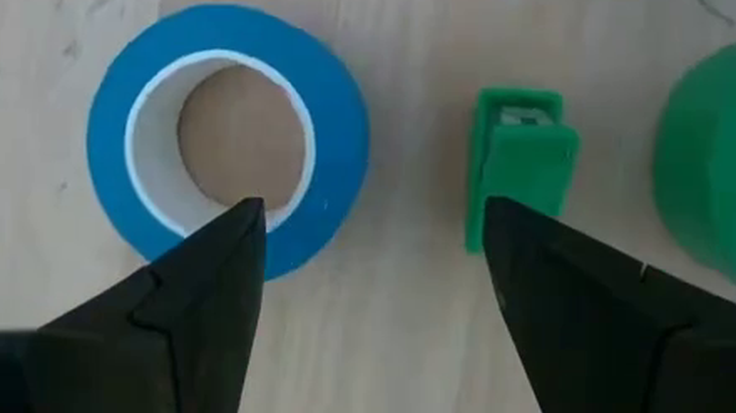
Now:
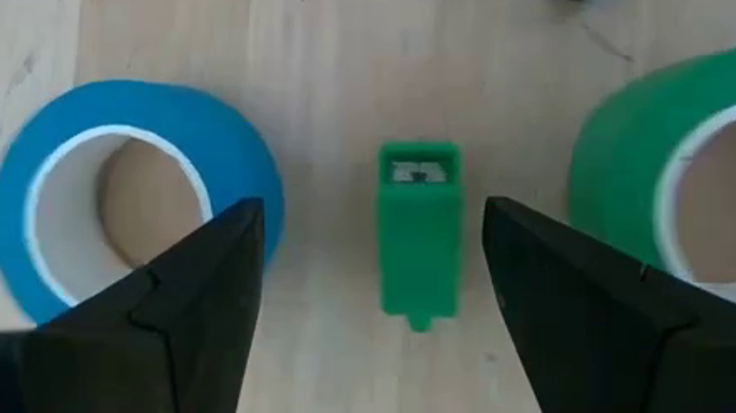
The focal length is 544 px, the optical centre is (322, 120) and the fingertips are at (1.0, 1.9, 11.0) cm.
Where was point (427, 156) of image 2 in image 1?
[529, 102]
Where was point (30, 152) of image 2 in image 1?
[130, 77]
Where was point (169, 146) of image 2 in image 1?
[275, 74]
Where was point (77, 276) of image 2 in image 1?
[170, 199]
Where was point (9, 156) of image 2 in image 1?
[106, 80]
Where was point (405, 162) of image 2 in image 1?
[511, 107]
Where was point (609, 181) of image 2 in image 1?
[716, 134]
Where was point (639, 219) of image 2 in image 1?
out of view
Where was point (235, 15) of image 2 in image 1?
out of view
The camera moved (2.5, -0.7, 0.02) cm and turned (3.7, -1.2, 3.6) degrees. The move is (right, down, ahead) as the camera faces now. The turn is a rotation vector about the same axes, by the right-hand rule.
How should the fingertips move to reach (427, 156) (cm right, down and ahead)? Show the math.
Match in image 1: (529, 102)
Lens distortion: small
Corrected for the turn = (529, 102) rotated by (-3.7, 1.2, -3.6) degrees = (542, 124)
Parallax in x = 542 − 427 = 115 px
Pixels from centre = 542 − 322 = 220 px
Depth = (focal length × move right − pixels from centre × move ahead) ÷ parallax = (544 × 2.5 − 220 × 0.02) ÷ 115 = (1360 − 4.4) ÷ 115 = 1355.6 ÷ 115 = 11.8 cm
Right of the camera = (x − centre x) × depth ÷ focal length = (427 − 322) × 11.8 ÷ 544 = 2.3 cm
Down from the camera = (y − centre y) × depth ÷ focal length = (156 − 120) × 11.8 ÷ 544 = 0.8 cm
Offset = (right, down, depth) − fingertips = (2.3, 0.8, 11.8) − (1.0, 1.9, 11.0) = (1.3, -1.1, 0.8) cm
Between the fingers? maybe
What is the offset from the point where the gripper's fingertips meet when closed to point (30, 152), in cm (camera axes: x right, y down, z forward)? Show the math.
Match in image 1: (130, 77)
Lens distortion: small
Corrected for the turn = (130, 77) rotated by (-3.7, 1.2, -3.6) degrees = (142, 124)
Parallax in x = 142 − 30 = 112 px
Pixels from centre = 142 − 322 = -180 px
Depth = (focal length × move right − pixels from centre × move ahead) ÷ parallax = (544 × 2.5 − (-180) × 0.02) ÷ 112 = (1360 − (-3.6)) ÷ 112 = 1363.6 ÷ 112 = 12.2 cm
Right of the camera = (x − centre x) × depth ÷ focal length = (30 − 322) × 12.2 ÷ 544 = -6.5 cm
Down from the camera = (y − centre y) × depth ÷ focal length = (152 − 120) × 12.2 ÷ 544 = 0.7 cm
Offset = (right, down, depth) − fingertips = (-6.5, 0.7, 12.2) − (1.0, 1.9, 11.0) = (-7.5, -1.2, 1.2) cm
Between the fingers? no
